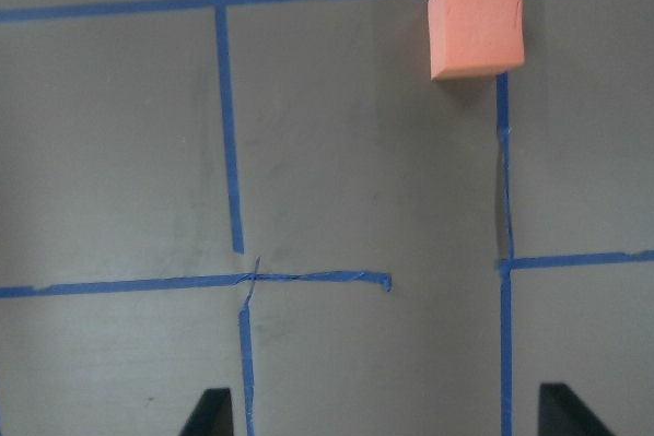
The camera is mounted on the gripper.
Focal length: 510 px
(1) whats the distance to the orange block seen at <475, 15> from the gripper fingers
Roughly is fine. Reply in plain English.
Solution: The straight-line distance between the gripper tips and the orange block seen at <475, 15> is 303 mm.
